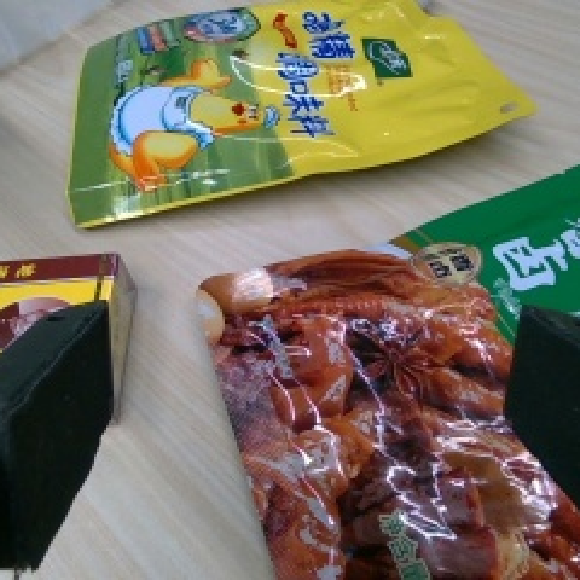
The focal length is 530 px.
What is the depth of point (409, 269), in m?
0.195
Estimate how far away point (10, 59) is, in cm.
30.9
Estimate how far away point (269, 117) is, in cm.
24.0
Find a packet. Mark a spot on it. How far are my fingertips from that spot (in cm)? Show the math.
Where the fingertips would meet: pixel (299, 321), depth: about 11.2 cm
Packet: pixel (238, 100), depth: about 24.5 cm
Forward = object depth - fingertip depth = 24.5 - 11.2 = 13.3 cm
Right of the fingertips: about -1.8 cm
Down from the fingertips: about -9.5 cm
Total distance = sqrt(forward^2 + right^2 + down^2) = sqrt(13.3^2 + (-1.8)^2 + (-9.5)^2) = 16.4 cm
